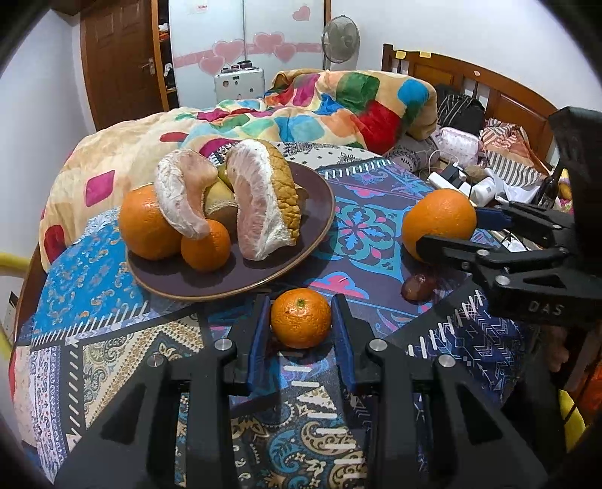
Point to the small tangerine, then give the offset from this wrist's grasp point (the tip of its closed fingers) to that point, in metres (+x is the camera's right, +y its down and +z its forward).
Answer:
(301, 318), offset (0.000, 0.001, -0.024)

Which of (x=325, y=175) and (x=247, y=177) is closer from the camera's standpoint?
(x=247, y=177)

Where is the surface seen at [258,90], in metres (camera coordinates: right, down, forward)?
(-0.313, -1.089, 1.375)

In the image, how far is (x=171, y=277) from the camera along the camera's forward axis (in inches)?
5.89

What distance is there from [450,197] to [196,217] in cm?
16.9

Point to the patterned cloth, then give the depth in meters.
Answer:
[357, 225], 0.198 meters

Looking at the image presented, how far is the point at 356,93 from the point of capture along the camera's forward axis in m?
0.587

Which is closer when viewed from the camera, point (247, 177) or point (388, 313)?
point (388, 313)

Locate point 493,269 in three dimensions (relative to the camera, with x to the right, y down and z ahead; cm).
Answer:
(9.7, 1.4, 8.7)

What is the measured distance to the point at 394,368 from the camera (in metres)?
0.061

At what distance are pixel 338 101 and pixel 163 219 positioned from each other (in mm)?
702

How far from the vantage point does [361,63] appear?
4.686 feet

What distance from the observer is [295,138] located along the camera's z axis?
513 millimetres

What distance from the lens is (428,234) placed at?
5.31 inches

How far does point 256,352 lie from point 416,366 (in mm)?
57

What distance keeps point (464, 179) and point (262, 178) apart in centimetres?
67.0

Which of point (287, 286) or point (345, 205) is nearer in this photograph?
point (287, 286)

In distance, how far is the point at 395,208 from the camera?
0.217 meters

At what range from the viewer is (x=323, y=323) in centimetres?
10.9
